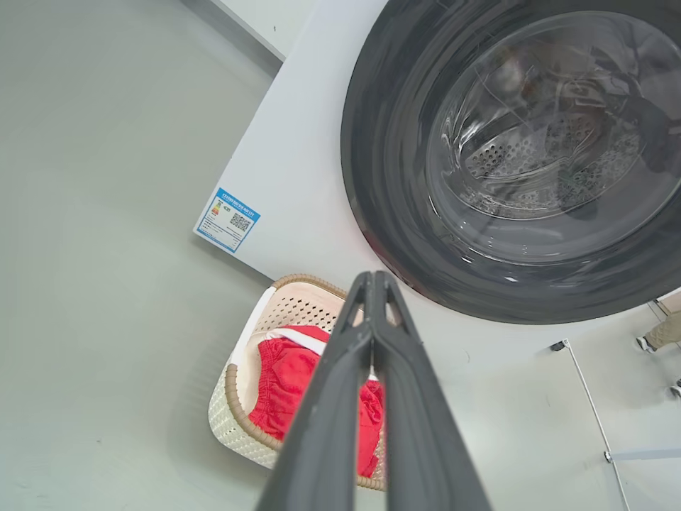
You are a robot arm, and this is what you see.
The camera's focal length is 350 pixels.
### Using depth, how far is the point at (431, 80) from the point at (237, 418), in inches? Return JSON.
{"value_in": 17.0}

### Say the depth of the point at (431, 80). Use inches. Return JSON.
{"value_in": 14.7}

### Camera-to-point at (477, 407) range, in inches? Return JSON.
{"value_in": 32.5}

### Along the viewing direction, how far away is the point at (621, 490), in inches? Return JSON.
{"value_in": 38.7}

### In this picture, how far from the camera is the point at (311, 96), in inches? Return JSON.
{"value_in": 17.0}

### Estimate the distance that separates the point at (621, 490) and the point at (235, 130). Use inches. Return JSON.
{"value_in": 63.2}

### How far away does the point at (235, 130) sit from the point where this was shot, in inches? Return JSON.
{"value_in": 36.0}

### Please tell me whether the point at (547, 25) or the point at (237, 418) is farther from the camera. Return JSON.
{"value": "point at (237, 418)"}

